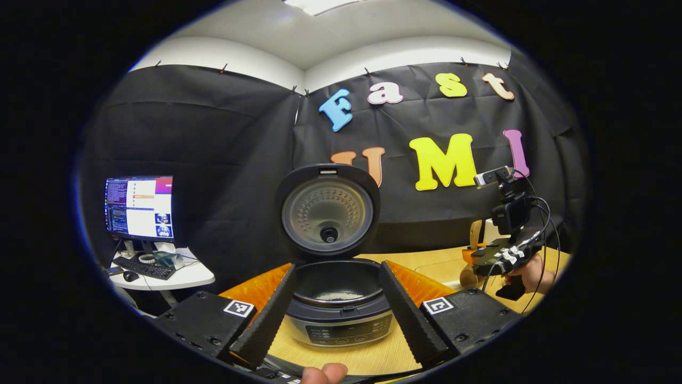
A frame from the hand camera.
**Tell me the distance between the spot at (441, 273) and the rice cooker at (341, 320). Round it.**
49 cm.

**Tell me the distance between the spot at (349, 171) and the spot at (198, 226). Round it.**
76 cm.

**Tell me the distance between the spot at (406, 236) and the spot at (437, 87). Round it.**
94 cm.

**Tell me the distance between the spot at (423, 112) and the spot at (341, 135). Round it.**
50 cm.

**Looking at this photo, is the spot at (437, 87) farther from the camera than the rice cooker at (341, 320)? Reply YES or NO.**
YES.

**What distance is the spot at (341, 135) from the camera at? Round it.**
95 cm.

